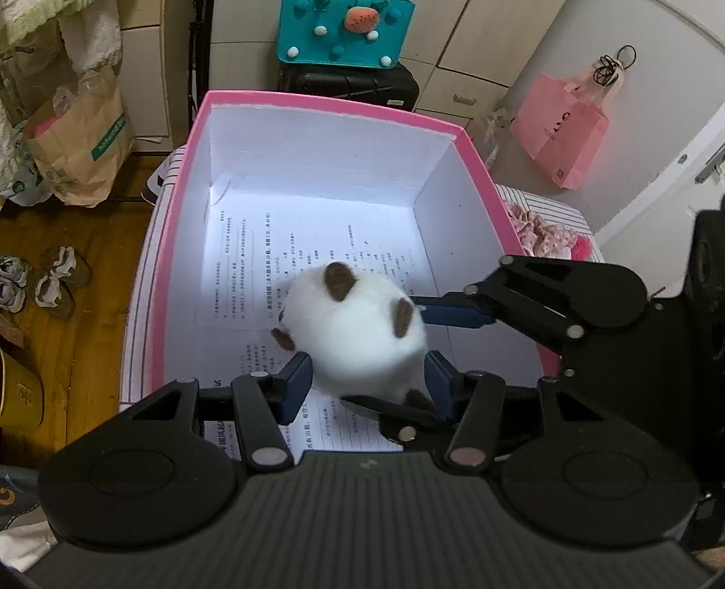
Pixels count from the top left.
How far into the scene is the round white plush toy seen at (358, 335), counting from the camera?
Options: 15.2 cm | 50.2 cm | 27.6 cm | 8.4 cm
15.2 cm
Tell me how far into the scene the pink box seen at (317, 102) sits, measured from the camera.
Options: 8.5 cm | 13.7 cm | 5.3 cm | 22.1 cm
22.1 cm
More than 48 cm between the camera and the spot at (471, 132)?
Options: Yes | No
Yes
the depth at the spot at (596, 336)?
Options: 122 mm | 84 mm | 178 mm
122 mm
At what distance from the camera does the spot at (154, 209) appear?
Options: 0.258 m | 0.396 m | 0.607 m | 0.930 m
0.258 m
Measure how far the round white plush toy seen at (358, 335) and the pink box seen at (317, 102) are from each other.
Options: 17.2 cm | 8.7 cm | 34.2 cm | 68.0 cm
17.2 cm
